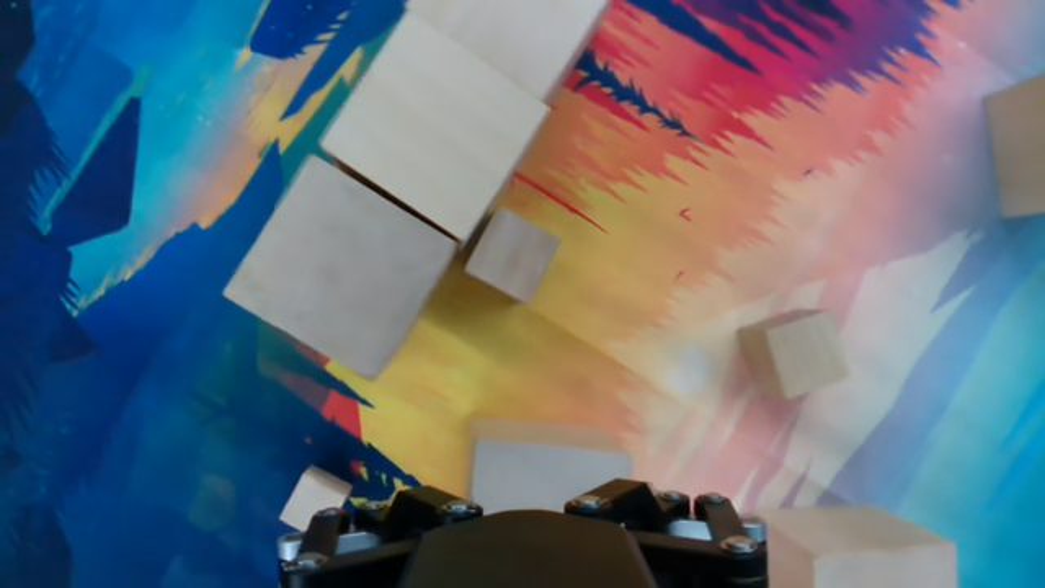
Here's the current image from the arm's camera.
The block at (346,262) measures 6.0 centimeters across.
